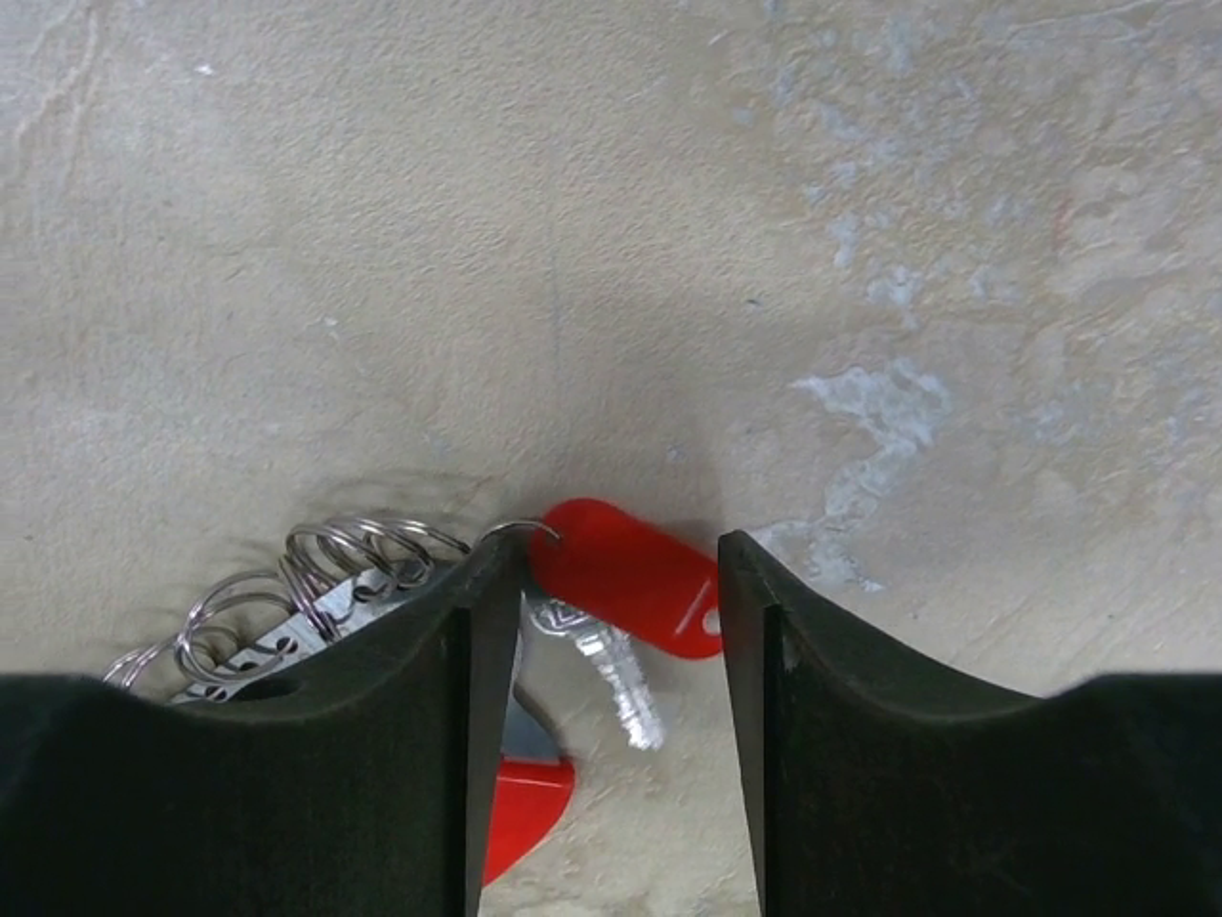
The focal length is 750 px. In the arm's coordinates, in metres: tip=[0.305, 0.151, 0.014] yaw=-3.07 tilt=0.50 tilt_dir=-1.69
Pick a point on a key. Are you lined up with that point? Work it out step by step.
Key: pixel (621, 574)
Going straight down, the gripper lands at: (617, 547)
Offset right in the image ≈ 0.001 m
Offset up in the image ≈ -0.005 m
Image right, in the arm's axes = (cos(yaw), sin(yaw)) = (cos(-3.07), sin(-3.07)) = (-0.997, -0.072)
Image up, in the arm's axes = (-sin(yaw), cos(yaw)) = (0.072, -0.997)
Move = offset right × image right + offset up × image up = 0.001 × (-0.997, -0.072) + (-0.005) × (0.072, -0.997) = (-0.001, 0.005) m
Target = tip + move = (0.305, 0.151) + (-0.001, 0.005) = (0.304, 0.156) m
Length of the move = √((-0.001)² + 0.005²) = 0.005 m
Lined up (within 0.02 m)? 0.005 < 0.02, so yes
